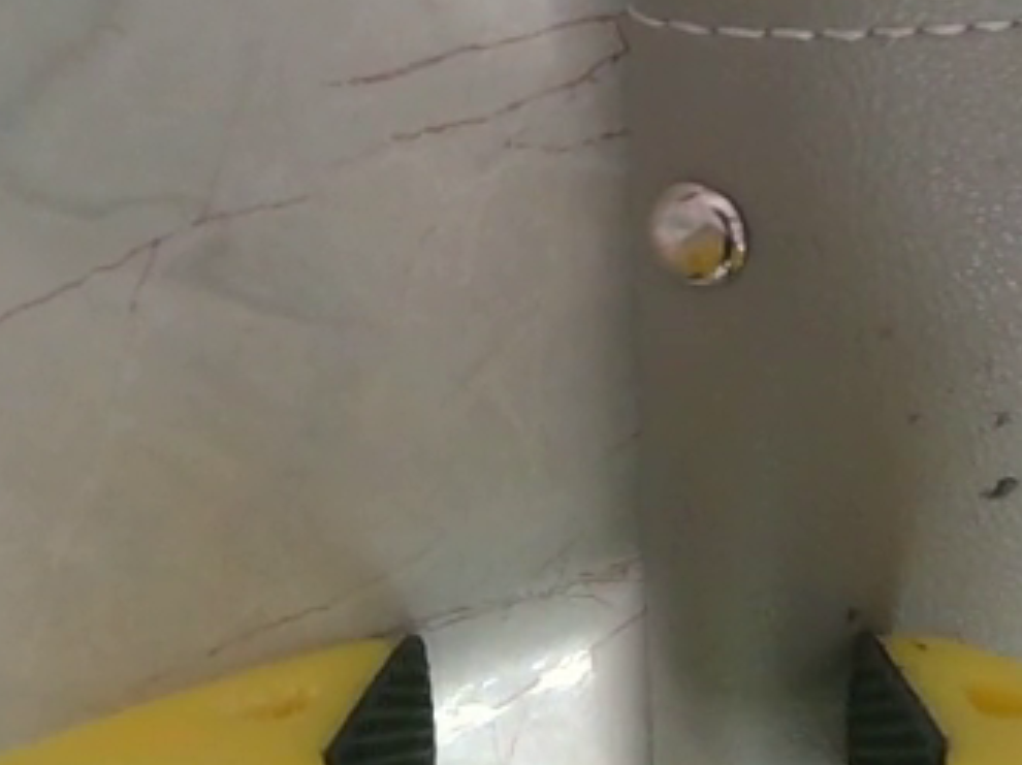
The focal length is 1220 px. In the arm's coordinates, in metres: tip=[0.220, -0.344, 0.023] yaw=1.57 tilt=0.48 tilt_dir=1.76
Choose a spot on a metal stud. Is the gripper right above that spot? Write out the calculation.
Metal stud: pixel (695, 221)
Where the gripper would land: (624, 682)
Offset right in the image: about 0.003 m
Offset up in the image: about 0.040 m
Image right, in the arm's axes = (cos(yaw), sin(yaw)) = (cos(1.57), sin(1.57)) = (0.001, 1.000)
Image up, in the arm's axes = (-sin(yaw), cos(yaw)) = (-1.000, 0.001)
Move = offset right * image right + offset up * image up = 0.003 * (0.001, 1.000) + 0.040 * (-1.000, 0.001) = (-0.040, 0.003) m
Goal = tip + move = (0.220, -0.344) + (-0.040, 0.003) = (0.180, -0.341) m
Length of the move = sqrt((-0.040)^2 + 0.003^2) = 0.040 m
Lined up (within 0.02 m)? 0.040 >= 0.02, so no
